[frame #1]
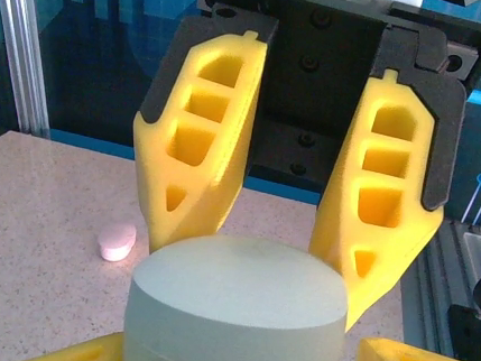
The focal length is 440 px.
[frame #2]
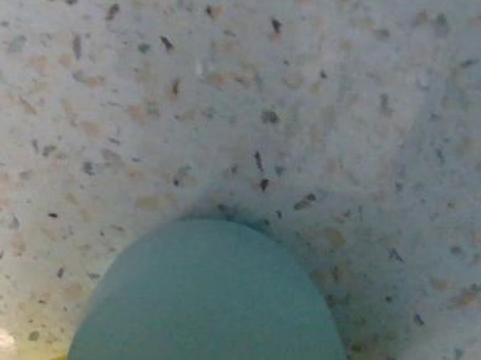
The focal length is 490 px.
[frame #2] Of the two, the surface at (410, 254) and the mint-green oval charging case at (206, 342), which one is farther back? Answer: I think the surface at (410, 254).
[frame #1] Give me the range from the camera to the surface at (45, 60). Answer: Approximately 0.783 metres.
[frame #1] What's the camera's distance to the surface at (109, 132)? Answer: Around 0.822 metres.
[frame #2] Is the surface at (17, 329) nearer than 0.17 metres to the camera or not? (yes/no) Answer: Yes.
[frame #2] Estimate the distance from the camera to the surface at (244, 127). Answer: The depth is 0.081 metres.
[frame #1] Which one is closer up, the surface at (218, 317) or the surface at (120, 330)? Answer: The nearer one is the surface at (218, 317).
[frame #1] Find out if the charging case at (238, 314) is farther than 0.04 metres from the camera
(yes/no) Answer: Yes.
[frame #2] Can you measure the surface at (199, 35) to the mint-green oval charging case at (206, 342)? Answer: Straight line: 0.046 metres.
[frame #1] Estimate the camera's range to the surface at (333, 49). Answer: The camera is 0.137 metres from the surface at (333, 49).
